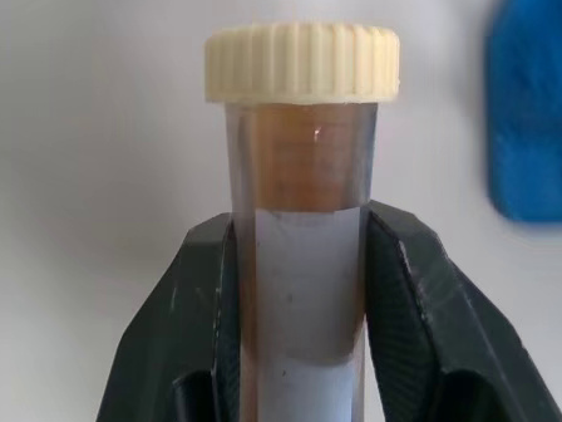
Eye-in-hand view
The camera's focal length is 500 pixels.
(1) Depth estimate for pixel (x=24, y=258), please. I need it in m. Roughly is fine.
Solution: 0.11 m
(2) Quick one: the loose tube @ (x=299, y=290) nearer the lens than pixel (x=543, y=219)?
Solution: Yes
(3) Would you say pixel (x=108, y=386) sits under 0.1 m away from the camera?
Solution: Yes
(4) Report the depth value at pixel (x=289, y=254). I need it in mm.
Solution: 81 mm
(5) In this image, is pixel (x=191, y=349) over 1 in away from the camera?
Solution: Yes
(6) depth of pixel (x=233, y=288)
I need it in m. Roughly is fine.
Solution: 0.08 m
